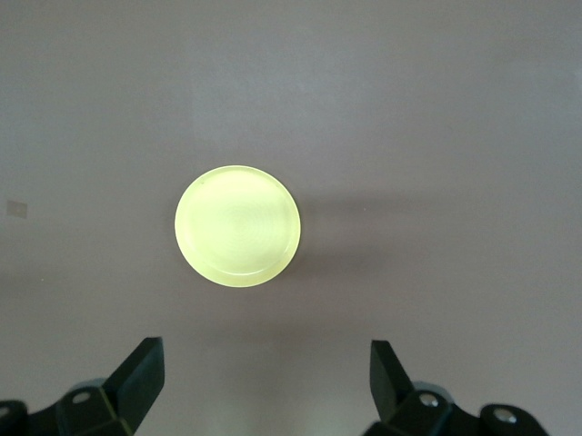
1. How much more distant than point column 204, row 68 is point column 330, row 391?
approx. 0.111 metres
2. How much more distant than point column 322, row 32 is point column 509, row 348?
approx. 0.100 metres
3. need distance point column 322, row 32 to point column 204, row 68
approx. 0.169 metres
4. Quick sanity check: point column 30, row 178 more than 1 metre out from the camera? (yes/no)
no
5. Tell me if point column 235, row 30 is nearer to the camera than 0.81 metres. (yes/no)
yes
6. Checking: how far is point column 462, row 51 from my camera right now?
approx. 0.480 metres
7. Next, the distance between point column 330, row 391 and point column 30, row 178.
approx. 0.580 metres
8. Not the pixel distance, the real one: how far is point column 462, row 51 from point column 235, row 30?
approx. 0.313 metres
